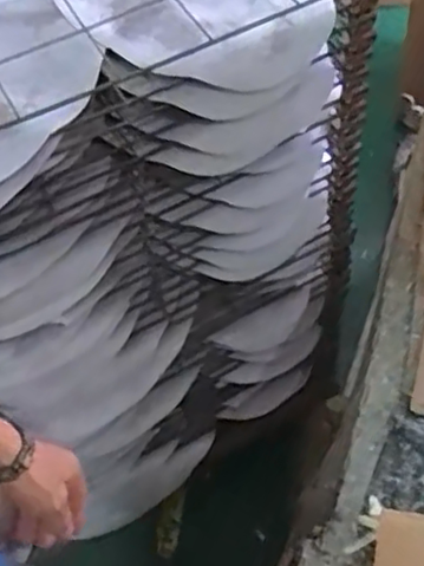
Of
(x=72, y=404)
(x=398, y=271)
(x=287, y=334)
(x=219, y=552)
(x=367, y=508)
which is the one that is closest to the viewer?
(x=367, y=508)

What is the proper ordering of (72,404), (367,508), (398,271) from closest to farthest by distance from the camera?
(367,508) → (398,271) → (72,404)

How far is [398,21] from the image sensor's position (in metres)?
2.474

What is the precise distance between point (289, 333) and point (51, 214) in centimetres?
51.5

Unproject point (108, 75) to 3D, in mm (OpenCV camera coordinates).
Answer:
(-106, -214, 771)

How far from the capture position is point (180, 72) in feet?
2.467

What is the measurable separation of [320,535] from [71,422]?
0.420m

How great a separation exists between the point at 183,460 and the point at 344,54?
31.85 inches

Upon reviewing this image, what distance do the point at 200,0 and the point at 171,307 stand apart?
0.415m

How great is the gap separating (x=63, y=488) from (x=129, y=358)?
35.8 centimetres

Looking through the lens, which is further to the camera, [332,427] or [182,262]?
[332,427]

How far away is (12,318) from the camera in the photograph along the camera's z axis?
0.847m

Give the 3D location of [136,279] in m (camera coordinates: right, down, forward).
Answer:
(-0.095, -0.005, 0.960)

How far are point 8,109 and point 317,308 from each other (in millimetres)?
634

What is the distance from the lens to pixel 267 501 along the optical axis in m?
1.437

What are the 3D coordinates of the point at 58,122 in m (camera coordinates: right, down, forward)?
(-0.144, -0.152, 0.713)

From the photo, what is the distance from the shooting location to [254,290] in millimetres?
1098

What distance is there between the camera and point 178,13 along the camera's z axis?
30.38 inches

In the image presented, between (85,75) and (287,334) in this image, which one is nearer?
(85,75)

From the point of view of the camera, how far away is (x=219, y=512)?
1.451 meters

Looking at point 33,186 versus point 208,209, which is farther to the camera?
point 208,209

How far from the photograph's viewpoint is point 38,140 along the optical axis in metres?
0.716

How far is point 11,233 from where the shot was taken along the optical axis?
789 millimetres
